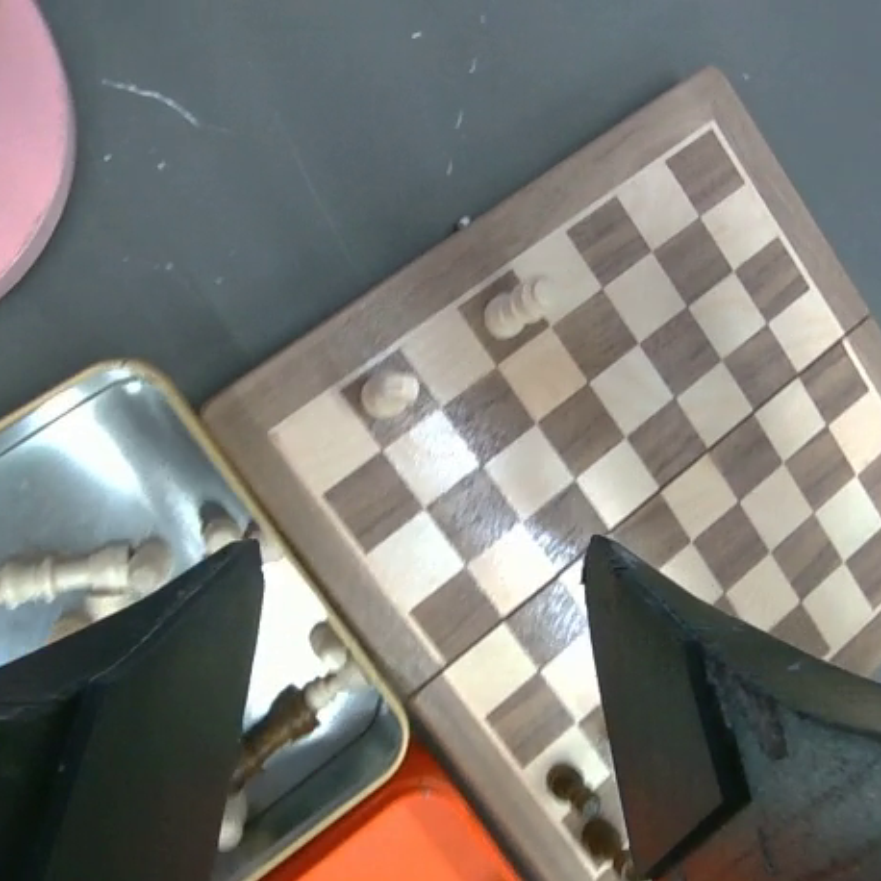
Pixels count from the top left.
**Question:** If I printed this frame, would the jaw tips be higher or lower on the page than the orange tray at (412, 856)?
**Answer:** In the frame, the jaw tips appear higher than the orange tray at (412, 856).

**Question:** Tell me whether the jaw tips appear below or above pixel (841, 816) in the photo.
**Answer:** In the photo, the jaw tips are above pixel (841, 816).

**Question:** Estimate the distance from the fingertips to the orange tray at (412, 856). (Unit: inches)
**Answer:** Around 9.5 in to the orange tray at (412, 856).

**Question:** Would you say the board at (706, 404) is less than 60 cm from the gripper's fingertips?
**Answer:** yes

